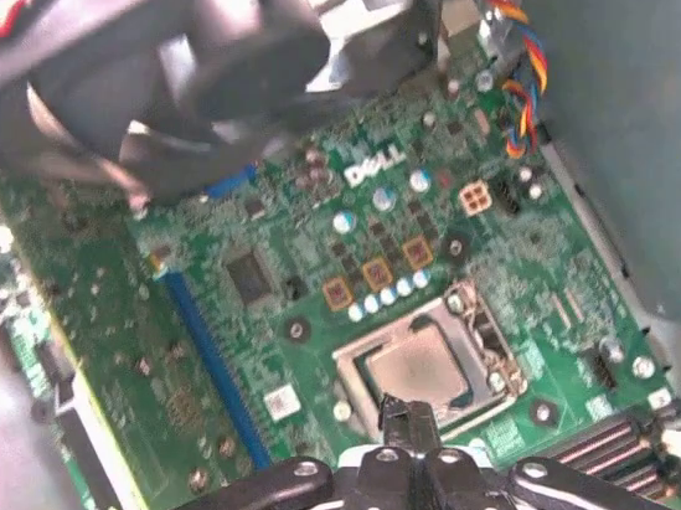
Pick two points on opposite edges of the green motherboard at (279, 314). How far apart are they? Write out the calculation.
Physical size ≈ 18.7 cm
Opposite edges: (79, 369), (585, 232)
Size in pixels = √((585 − 79)² + (369 − 232)²) = 524 px
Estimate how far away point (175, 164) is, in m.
0.143
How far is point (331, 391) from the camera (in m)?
0.207
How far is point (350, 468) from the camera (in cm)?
10.2
